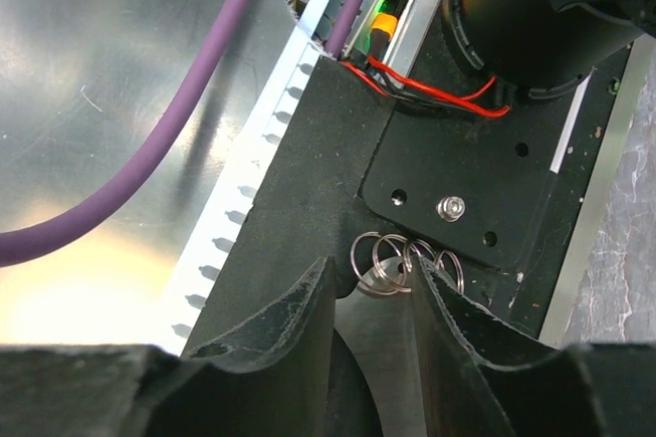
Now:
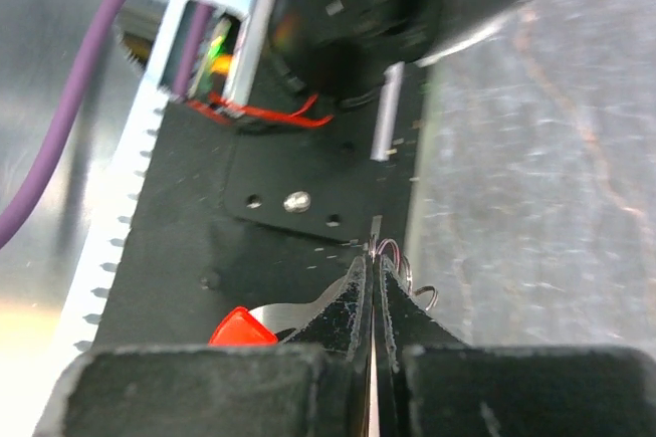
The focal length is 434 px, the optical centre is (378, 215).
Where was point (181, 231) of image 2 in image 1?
[308, 217]
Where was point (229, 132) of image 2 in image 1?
[383, 107]
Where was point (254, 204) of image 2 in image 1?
[398, 201]
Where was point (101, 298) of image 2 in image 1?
[209, 280]
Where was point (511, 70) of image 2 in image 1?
out of view
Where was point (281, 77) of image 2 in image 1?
[459, 49]
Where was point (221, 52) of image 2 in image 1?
[382, 10]
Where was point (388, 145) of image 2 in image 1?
[564, 153]
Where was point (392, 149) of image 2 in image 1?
[566, 158]
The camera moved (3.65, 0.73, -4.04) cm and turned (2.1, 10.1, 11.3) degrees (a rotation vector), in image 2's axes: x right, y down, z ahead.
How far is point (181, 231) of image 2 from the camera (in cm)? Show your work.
Same point in image 1: (308, 217)
Lens distortion: small
With the camera's turn undone = (308, 217) rotated by (-2.1, -10.1, -11.3) degrees = (230, 255)
Disparity in x = 230 − 181 = 49 px
Pixels from centre = 230 − 378 = -148 px
Depth = (focal length × move right − pixels from centre × move ahead) ÷ disparity = (434 × 3.65 − (-148) × (-4.04)) ÷ 49 = (1584.1 − 597.92) ÷ 49 = 986.18 ÷ 49 = 20.1 cm
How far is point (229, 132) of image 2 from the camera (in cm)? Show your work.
Same point in image 1: (383, 107)
Lens distortion: small
With the camera's turn undone = (383, 107) rotated by (-2.1, -10.1, -11.3) degrees = (287, 131)
Disparity in x = 287 − 229 = 58 px
Pixels from centre = 287 − 378 = -91 px
Depth = (focal length × move right − pixels from centre × move ahead) ÷ disparity = (434 × 3.65 − (-91) × (-4.04)) ÷ 58 = (1584.1 − 367.64) ÷ 58 = 1216.46 ÷ 58 = 21.0 cm
